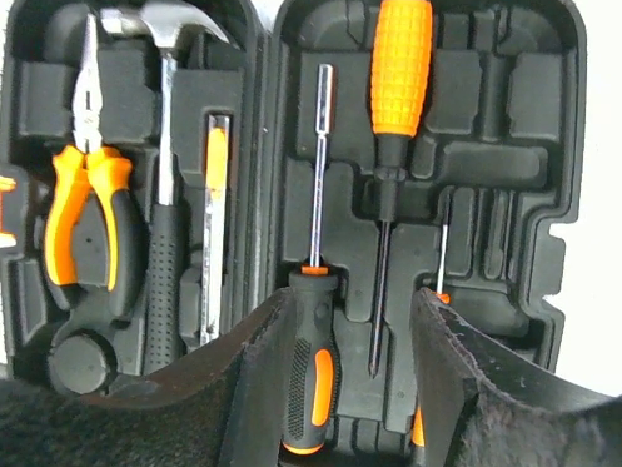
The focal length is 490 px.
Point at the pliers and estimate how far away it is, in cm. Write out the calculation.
Position in the image: (88, 165)
Edge pixels: (52, 163), (132, 165)
Span in pixels = sqrt((132 - 52)^2 + (165 - 163)^2) = 80 px
Real span: about 4.4 cm
Distance = focal length * real span / span in pixels = 490 * 4.4 / 80 = 26.9 cm
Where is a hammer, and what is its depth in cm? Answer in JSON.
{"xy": [168, 20], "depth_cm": 24.9}
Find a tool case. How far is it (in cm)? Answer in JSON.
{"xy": [496, 147], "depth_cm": 24.2}
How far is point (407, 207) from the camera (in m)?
0.25
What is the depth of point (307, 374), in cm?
24.4
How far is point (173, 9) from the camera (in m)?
0.25
